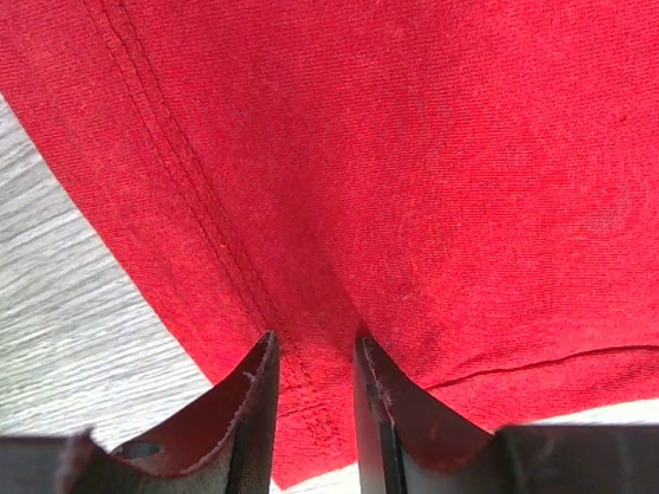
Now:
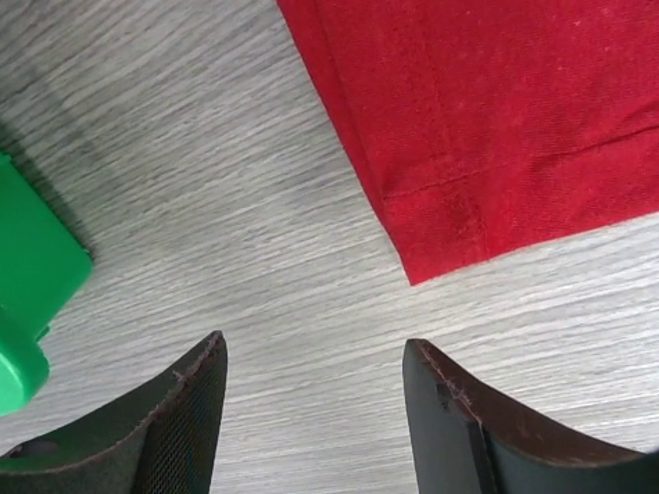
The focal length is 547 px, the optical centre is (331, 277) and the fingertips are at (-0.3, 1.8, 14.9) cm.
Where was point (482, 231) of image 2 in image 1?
[342, 447]
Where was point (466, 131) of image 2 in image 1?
[319, 367]
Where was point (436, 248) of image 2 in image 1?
[301, 462]
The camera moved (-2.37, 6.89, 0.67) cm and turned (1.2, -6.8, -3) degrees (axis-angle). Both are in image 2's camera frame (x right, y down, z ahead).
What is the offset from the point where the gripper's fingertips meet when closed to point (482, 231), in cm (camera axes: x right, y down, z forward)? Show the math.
In image 1: (342, 447)
Lens distortion: small
With the camera's turn undone = (342, 447) rotated by (-1.2, 6.8, 3) degrees = (398, 463)
Parallax in y = 463 - 231 = 232 px
Pixels from centre = 463 - 277 = 186 px
Depth = (focal length × move down - pixels from centre × move ahead) / parallax = (547 × 6.89 - 186 × 0.67) / 232 = (3768.83 - 124.62) / 232 = 3644.21 / 232 = 15.7 cm
Right of the camera = (x - centre x) × depth / focal length = (482 - 331) × 15.7 / 547 = 4.3 cm
Down from the camera = (y - centre y) × depth / focal length = (231 - 277) × 15.7 / 547 = -1.3 cm
From the fingertips = (right, down, depth) - fingertips = (4.3, -1.3, 15.7) - (-0.3, 1.8, 14.9) = (4.6, -3.1, 0.8) cm
Is that point where the fingertips would close? no
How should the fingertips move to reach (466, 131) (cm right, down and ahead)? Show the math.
In image 1: (319, 367)
Lens distortion: small
With the camera's turn undone = (319, 367) rotated by (-1.2, 6.8, 3) degrees = (379, 380)
Parallax in y = 380 - 131 = 249 px
Pixels from centre = 380 - 277 = 103 px
Depth = (focal length × move down - pixels from centre × move ahead) / parallax = (547 × 6.89 - 103 × 0.67) / 249 = (3768.83 - 69.01) / 249 = 3699.82 / 249 = 14.9 cm
Right of the camera = (x - centre x) × depth / focal length = (466 - 331) × 14.9 / 547 = 3.7 cm
Down from the camera = (y - centre y) × depth / focal length = (131 - 277) × 14.9 / 547 = -4.0 cm
From the fingertips = (right, down, depth) - fingertips = (3.7, -4.0, 14.9) - (-0.3, 1.8, 14.9) = (4.0, -5.8, 0.0) cm
Is that point where the fingertips would close? no
